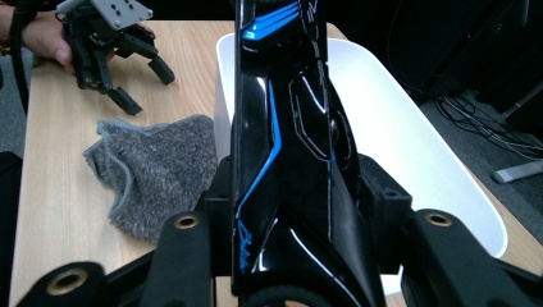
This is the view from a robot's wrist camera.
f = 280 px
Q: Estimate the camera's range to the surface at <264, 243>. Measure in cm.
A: 6.5 centimeters
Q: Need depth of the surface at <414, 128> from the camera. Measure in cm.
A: 28.9 centimeters
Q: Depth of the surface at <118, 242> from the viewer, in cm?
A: 27.3 centimeters
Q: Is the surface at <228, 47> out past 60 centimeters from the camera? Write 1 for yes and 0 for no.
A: 0
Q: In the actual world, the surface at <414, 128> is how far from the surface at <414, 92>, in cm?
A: 175.6 centimeters
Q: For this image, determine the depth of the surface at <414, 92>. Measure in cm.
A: 181.4 centimeters
